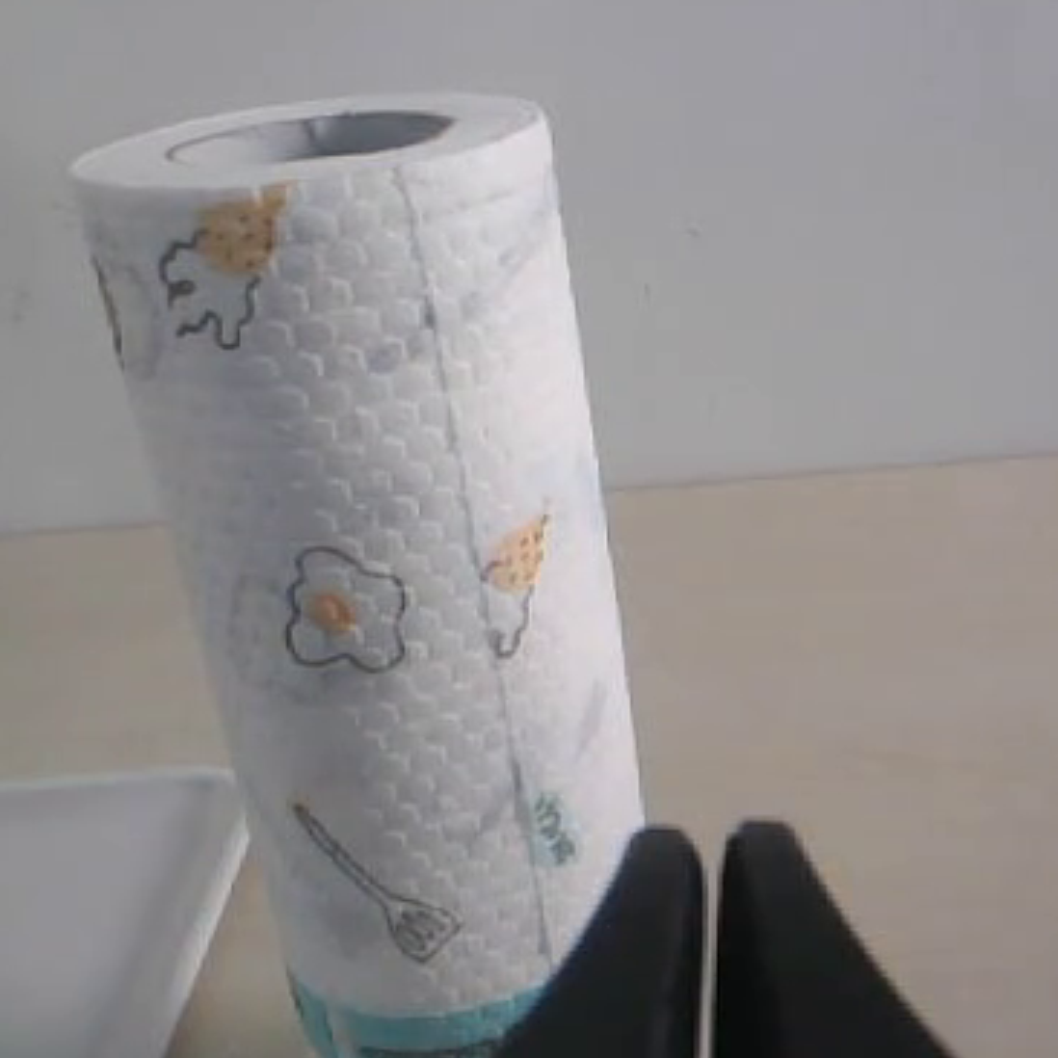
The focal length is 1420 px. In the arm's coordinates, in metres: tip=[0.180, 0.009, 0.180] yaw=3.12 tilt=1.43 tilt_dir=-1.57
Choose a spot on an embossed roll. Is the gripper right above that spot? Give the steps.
Embossed roll: at (336, 287)
Where the gripper would land: below the picture
Gap right in the picture ≈ -0.057 m
Gap up in the picture ≈ 0.124 m
Picture right, in the arm's axes = (cos(yaw), sin(yaw)) = (cos(3.12), sin(3.12)) = (-1.000, 0.022)
Picture up, in the arm's axes = (-sin(yaw), cos(yaw)) = (-0.022, -1.000)
Move = gap right × picture right + gap up × picture up = -0.057 × (-1.000, 0.022) + 0.124 × (-0.022, -1.000) = (0.054, -0.125) m
New position = tip + move = (0.180, 0.009) + (0.054, -0.125) = (0.234, -0.116) m
Distance to move = √(0.054² + (-0.125)²) = 0.136 m
Lined up (within 0.02 m)? 0.136 ≥ 0.02, so no
